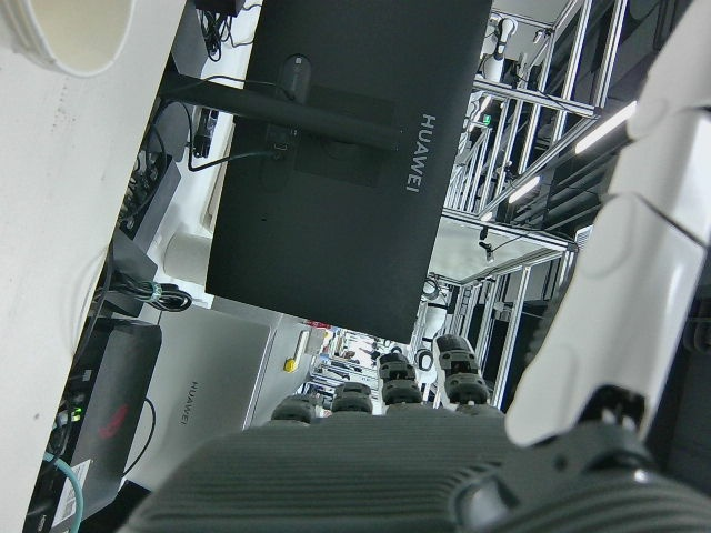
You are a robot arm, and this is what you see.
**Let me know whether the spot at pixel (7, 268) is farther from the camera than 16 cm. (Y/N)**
Y

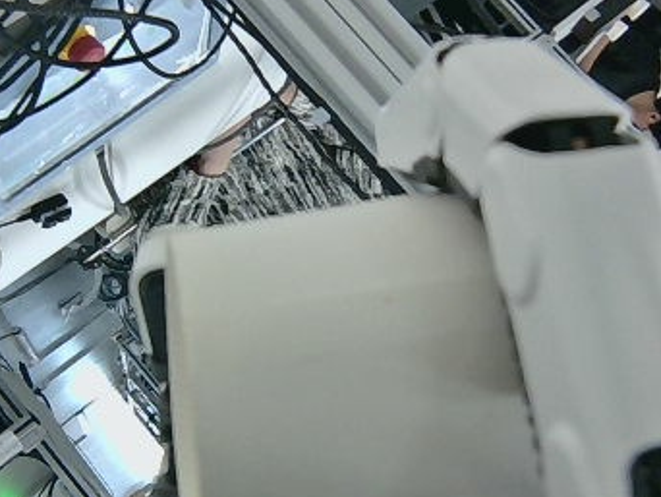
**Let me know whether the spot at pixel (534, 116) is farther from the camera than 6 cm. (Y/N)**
Y

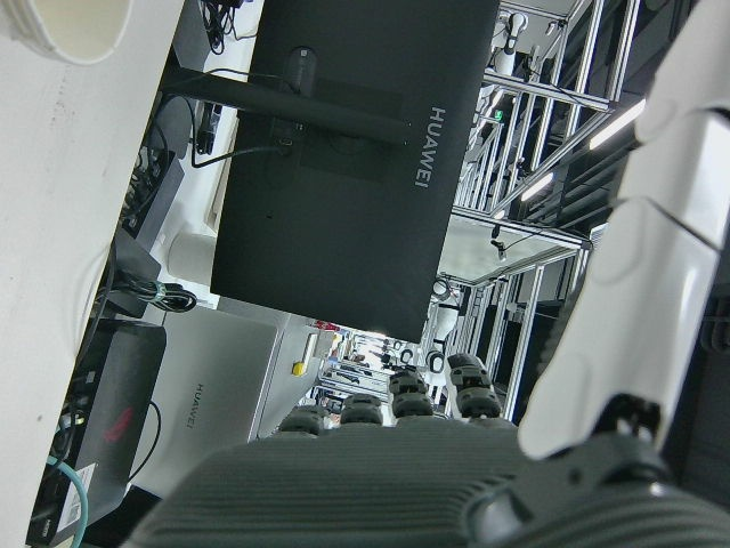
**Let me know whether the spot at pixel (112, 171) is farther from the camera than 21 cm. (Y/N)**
Y

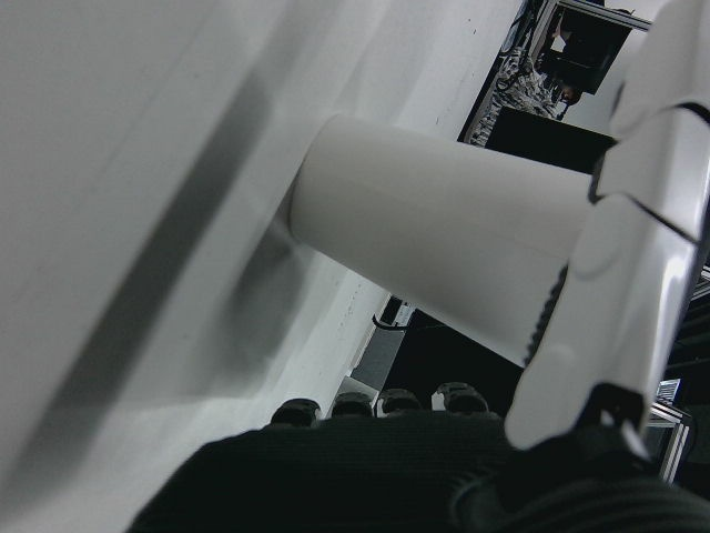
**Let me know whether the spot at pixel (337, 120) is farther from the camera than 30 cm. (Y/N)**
N

